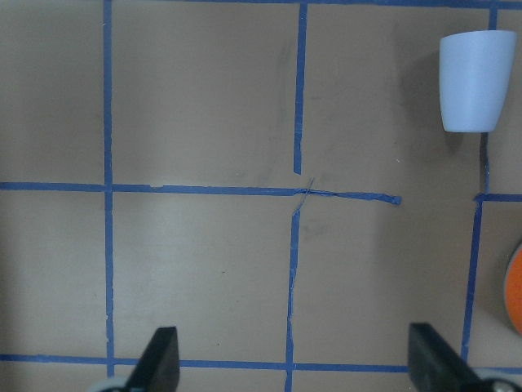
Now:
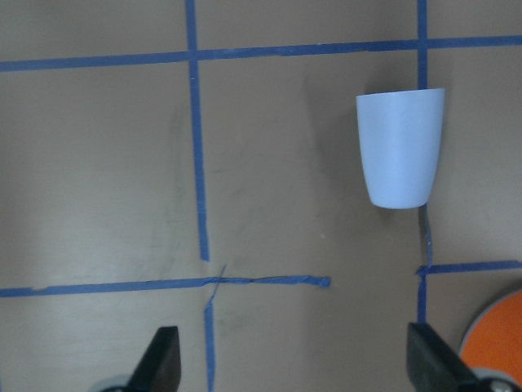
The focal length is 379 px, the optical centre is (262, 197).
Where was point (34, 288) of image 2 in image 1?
[152, 186]
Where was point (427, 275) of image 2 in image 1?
[483, 202]
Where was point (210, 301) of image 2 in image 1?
[298, 209]
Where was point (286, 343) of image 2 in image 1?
[358, 251]
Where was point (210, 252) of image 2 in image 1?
[302, 167]
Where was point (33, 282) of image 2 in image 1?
[151, 181]
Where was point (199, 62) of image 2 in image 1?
[308, 5]
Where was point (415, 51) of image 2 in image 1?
[487, 10]
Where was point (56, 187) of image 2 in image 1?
[181, 101]
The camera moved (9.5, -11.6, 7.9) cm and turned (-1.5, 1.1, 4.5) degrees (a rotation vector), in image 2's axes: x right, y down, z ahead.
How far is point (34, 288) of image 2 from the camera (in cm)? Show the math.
Match in image 1: (152, 186)
Lens distortion: small
With the camera's turn undone = (152, 186) rotated by (1.5, -1.1, -4.5) degrees = (143, 185)
Shift in x = 143 − 34 = 109 px
Pixels from centre = 143 − 262 = -119 px
Depth = (focal length × move right − pixels from centre × move ahead) ÷ shift = (379 × 9.5 − (-119) × 7.9) ÷ 109 = (3600.5 − (-940.1)) ÷ 109 = 4540.6 ÷ 109 = 41.7 cm
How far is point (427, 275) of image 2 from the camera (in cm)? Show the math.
Match in image 1: (483, 202)
Lens distortion: small
With the camera's turn undone = (483, 202) rotated by (1.5, -1.1, -4.5) degrees = (473, 175)
Shift in y = 175 − 275 = -100 px
Pixels from centre = 175 − 197 = -22 px
Depth = (focal length × move down − pixels from centre × move ahead) ÷ shift = (379 × (-11.6) − (-22) × 7.9) ÷ (-100) = (-4396.4 − (-173.8)) ÷ (-100) = -4222.6 ÷ (-100) = 42.2 cm
